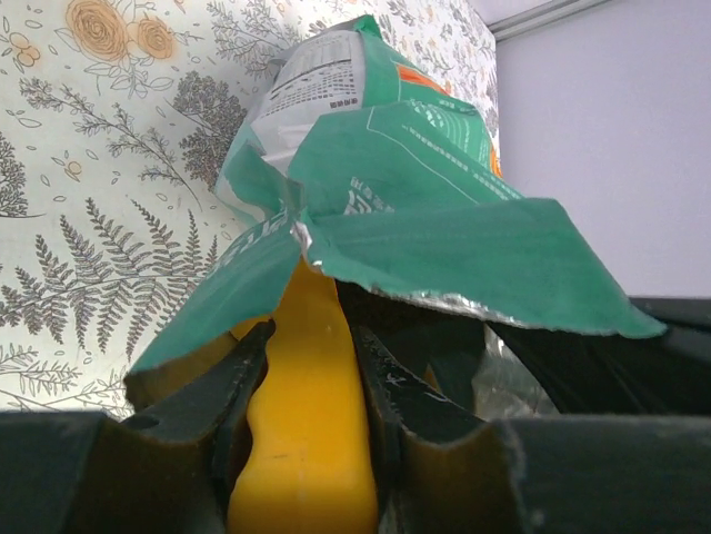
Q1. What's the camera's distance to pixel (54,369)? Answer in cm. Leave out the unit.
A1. 25

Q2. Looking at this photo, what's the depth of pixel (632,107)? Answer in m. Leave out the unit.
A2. 0.81

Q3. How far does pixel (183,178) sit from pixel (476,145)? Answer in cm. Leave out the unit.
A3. 20

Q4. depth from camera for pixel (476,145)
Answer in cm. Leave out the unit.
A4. 24

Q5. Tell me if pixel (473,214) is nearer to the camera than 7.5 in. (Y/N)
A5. Y

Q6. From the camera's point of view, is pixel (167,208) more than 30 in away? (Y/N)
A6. N

